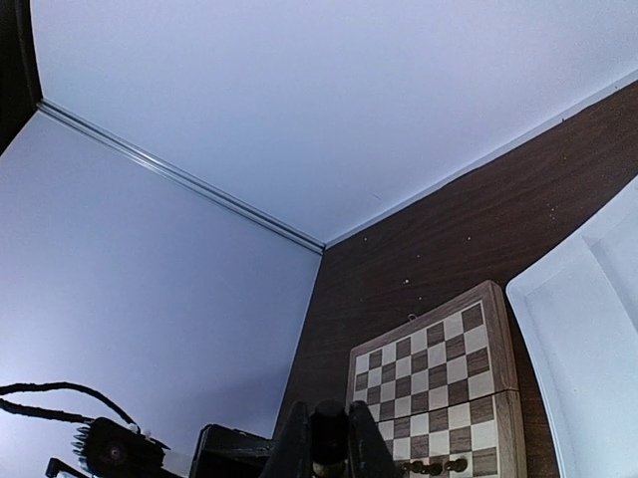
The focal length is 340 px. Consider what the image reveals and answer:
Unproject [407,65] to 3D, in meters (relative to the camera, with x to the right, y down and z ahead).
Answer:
(0.124, -0.254, 0.449)

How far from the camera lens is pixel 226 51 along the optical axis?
501mm

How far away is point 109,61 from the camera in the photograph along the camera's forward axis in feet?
1.818

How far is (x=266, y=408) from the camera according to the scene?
757 mm

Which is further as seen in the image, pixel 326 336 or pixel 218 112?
pixel 326 336

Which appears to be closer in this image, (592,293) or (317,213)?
(592,293)

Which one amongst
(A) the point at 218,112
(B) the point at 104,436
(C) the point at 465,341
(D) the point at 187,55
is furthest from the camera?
(A) the point at 218,112

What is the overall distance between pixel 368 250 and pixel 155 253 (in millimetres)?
509

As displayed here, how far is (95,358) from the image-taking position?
594mm

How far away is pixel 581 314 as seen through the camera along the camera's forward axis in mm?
275

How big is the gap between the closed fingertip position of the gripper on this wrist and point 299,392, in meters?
0.676

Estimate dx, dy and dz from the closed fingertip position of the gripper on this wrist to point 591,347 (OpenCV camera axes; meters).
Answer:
(0.263, 0.056, 0.157)

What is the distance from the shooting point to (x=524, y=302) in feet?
1.104

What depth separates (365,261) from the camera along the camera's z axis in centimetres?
72.8

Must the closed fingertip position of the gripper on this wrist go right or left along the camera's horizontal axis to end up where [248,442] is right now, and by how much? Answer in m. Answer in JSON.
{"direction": "left", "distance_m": 0.046}

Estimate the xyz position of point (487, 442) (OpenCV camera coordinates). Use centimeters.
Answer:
(17.0, 21.4, 27.7)

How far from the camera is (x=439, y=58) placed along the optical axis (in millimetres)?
422

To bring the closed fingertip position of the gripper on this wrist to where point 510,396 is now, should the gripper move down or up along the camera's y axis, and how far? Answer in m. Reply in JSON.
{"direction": "down", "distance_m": 0.113}

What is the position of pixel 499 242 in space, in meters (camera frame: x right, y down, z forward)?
(0.244, 0.009, 0.427)

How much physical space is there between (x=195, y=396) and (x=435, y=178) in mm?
706

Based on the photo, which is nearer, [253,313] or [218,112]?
[218,112]

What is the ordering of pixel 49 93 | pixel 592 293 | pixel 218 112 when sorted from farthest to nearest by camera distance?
pixel 49 93
pixel 218 112
pixel 592 293

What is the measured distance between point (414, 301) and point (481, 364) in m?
0.203

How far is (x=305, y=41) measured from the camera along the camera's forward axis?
1.503ft

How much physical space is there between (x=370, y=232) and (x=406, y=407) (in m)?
0.435

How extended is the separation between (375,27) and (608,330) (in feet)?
1.539

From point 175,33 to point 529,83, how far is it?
58.2 cm
